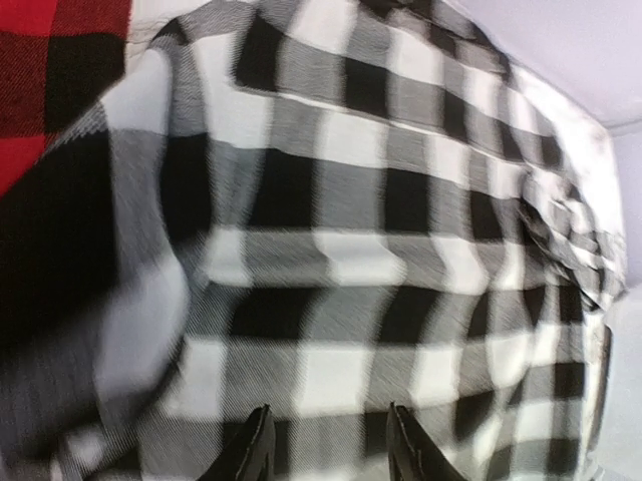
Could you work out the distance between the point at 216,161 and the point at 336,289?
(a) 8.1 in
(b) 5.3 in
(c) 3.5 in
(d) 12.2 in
(c) 3.5 in
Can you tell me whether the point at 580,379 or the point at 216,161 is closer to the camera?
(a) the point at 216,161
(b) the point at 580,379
(a) the point at 216,161
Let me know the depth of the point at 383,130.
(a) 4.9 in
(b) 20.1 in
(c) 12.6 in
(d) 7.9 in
(d) 7.9 in
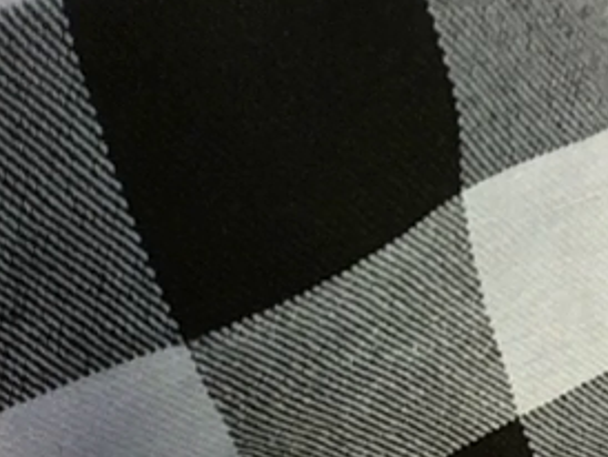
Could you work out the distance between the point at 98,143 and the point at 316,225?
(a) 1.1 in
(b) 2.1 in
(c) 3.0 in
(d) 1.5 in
(a) 1.1 in
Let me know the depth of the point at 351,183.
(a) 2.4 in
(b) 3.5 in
(b) 3.5 in
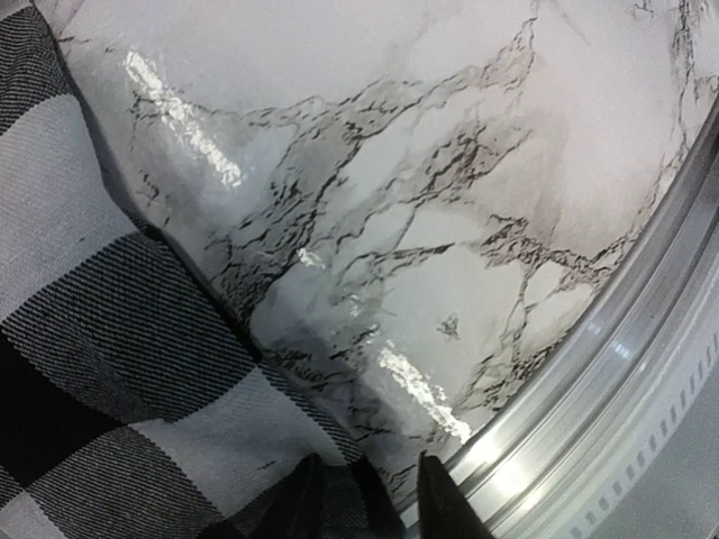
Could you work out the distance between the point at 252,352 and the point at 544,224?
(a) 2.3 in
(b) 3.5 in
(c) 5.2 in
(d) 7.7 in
(b) 3.5 in
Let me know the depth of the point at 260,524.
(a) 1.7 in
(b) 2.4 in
(b) 2.4 in
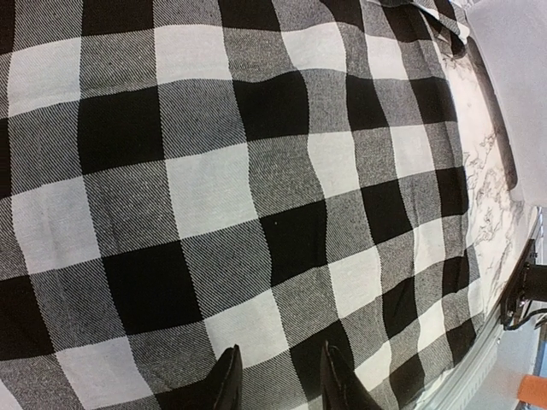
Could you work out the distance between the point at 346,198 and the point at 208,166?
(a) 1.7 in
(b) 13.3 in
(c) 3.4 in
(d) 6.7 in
(c) 3.4 in
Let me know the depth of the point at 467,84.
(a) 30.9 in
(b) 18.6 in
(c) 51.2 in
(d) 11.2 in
(d) 11.2 in
